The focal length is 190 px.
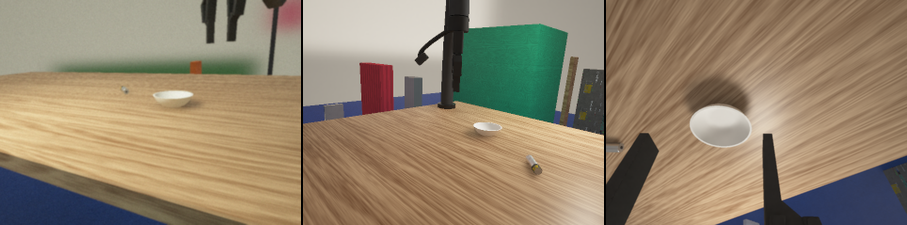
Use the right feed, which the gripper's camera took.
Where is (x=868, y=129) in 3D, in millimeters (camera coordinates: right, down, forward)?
(196, 29, 336)

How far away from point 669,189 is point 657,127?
0.243m

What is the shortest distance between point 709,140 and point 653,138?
11.5 centimetres

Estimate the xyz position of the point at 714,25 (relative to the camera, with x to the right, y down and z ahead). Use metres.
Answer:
(-0.047, -0.098, 0.212)

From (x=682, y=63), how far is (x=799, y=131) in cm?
22.0

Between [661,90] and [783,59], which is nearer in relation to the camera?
[783,59]

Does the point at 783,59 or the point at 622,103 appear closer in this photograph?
the point at 783,59

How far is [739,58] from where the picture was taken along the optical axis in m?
0.240

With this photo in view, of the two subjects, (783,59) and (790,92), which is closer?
(783,59)

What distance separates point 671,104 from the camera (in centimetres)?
29.0

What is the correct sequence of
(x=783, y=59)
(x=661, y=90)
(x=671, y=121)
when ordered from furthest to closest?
1. (x=671, y=121)
2. (x=661, y=90)
3. (x=783, y=59)

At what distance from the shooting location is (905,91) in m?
0.281

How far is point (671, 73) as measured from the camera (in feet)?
0.830

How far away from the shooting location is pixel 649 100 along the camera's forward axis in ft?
0.931

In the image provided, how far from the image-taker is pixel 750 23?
0.212 meters

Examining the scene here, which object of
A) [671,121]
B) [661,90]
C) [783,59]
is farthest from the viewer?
[671,121]

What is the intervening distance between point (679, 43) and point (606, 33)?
81mm

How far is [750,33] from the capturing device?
22.0 centimetres

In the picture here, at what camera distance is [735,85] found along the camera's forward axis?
0.878 ft

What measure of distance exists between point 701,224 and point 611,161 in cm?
42.4

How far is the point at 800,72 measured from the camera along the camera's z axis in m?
0.256

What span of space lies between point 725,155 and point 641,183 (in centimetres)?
27.5

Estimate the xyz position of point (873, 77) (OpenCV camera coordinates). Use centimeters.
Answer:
(15.9, -4.9, 26.3)
